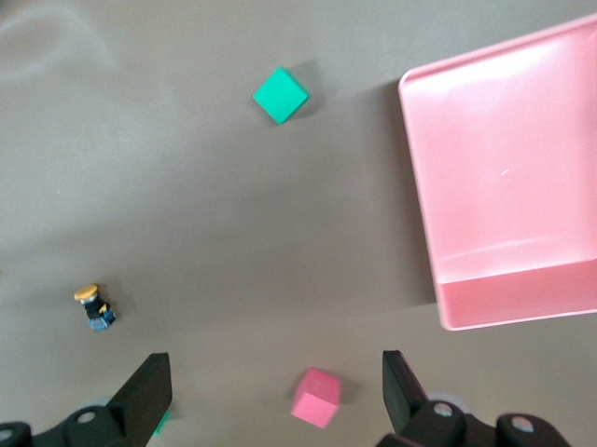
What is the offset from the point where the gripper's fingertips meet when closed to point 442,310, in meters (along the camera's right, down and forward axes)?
(0.197, 0.053, 0.310)

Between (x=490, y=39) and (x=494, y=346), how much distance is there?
45.0 centimetres

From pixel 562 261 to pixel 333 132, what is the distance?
0.371 m

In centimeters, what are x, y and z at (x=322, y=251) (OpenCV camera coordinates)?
(3.3, 4.2, 56.0)

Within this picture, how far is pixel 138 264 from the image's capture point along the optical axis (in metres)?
0.623

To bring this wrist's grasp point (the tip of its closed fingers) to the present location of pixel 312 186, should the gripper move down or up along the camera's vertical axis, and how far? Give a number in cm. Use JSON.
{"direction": "up", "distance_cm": 11.5}

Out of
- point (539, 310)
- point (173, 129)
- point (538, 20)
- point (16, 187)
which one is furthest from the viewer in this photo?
point (16, 187)

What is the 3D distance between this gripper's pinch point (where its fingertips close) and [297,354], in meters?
0.506

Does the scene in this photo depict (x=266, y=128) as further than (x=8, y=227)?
No

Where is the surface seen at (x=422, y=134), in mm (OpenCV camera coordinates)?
(159, -119, 473)

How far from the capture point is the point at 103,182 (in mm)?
576

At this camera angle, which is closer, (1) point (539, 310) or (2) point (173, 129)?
(1) point (539, 310)

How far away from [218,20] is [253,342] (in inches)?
20.09

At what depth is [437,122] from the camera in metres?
0.465

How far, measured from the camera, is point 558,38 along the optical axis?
1.337 ft

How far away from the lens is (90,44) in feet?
1.637

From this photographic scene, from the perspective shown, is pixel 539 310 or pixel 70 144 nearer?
pixel 539 310

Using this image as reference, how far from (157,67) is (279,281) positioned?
365 mm

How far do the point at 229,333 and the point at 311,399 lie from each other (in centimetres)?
18.1

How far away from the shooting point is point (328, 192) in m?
0.523

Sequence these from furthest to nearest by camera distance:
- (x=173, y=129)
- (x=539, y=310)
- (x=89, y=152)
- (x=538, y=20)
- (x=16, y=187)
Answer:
1. (x=16, y=187)
2. (x=89, y=152)
3. (x=173, y=129)
4. (x=539, y=310)
5. (x=538, y=20)

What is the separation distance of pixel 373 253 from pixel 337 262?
57 mm

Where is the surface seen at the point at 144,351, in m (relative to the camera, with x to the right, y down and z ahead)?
(-0.305, 0.247, 0.697)

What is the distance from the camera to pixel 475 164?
477 mm

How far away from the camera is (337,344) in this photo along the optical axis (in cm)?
61.9

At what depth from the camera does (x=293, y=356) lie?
2.110ft

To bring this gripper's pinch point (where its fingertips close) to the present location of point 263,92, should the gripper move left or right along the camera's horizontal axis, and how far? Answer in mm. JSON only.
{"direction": "left", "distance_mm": 35}
